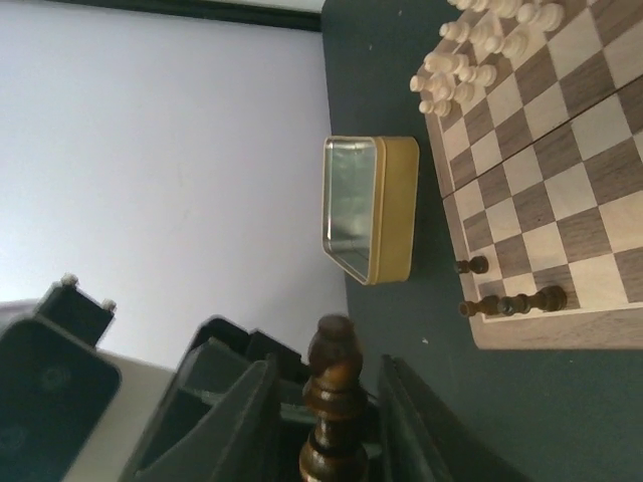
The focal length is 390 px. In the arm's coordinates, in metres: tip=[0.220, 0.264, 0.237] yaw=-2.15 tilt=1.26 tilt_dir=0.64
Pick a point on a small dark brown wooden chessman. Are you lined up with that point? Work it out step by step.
Small dark brown wooden chessman: at (334, 454)
Spot straight below the gripper: (328, 379)
Error right in the image ≈ 0.006 m
Error up in the image ≈ -0.016 m
Image right, in the arm's axes = (cos(yaw), sin(yaw)) = (cos(-2.15), sin(-2.15)) = (-0.547, -0.837)
Image up, in the arm's axes = (-sin(yaw), cos(yaw)) = (0.837, -0.547)
Move = error right · image right + error up · image up = 0.006 · (-0.547, -0.837) + (-0.016) · (0.837, -0.547) = (-0.017, 0.004) m
Target = tip + move = (0.220, 0.264) + (-0.017, 0.004) = (0.203, 0.268) m
Length of the move = √((-0.017)² + 0.004²) = 0.017 m
Lined up (within 0.02 m)? 0.017 < 0.02, so yes
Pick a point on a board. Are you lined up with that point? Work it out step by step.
Board: at (539, 165)
Spot straight below the gripper: (328, 379)
Error right in the image ≈ -0.132 m (as if seen from straight overhead; perspective puts the point's pixel right of the landing spot)
Error up in the image ≈ 0.064 m
Image right, in the arm's axes = (cos(yaw), sin(yaw)) = (cos(-2.15), sin(-2.15)) = (-0.547, -0.837)
Image up, in the arm's axes = (-sin(yaw), cos(yaw)) = (0.837, -0.547)
Move = error right · image right + error up · image up = -0.132 · (-0.547, -0.837) + 0.064 · (0.837, -0.547) = (0.126, 0.075) m
Target = tip + move = (0.220, 0.264) + (0.126, 0.075) = (0.346, 0.339) m
Length of the move = √(0.126² + 0.075²) = 0.147 m
Lined up (within 0.02 m)? 0.147 ≥ 0.02, so no
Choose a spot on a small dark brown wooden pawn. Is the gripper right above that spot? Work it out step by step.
Small dark brown wooden pawn: at (476, 265)
Spot straight below the gripper: (328, 379)
Error right in the image ≈ -0.182 m (as if seen from straight overhead; perspective puts the point's pixel right of the landing spot)
Error up in the image ≈ -0.015 m (as if seen from straight overhead; perspective puts the point's pixel above the landing spot)
Image right, in the arm's axes = (cos(yaw), sin(yaw)) = (cos(-2.15), sin(-2.15)) = (-0.547, -0.837)
Image up, in the arm's axes = (-sin(yaw), cos(yaw)) = (0.837, -0.547)
Move = error right · image right + error up · image up = -0.182 · (-0.547, -0.837) + (-0.015) · (0.837, -0.547) = (0.087, 0.161) m
Target = tip + move = (0.220, 0.264) + (0.087, 0.161) = (0.307, 0.425) m
Length of the move = √(0.087² + 0.161²) = 0.183 m
Lined up (within 0.02 m)? 0.183 ≥ 0.02, so no
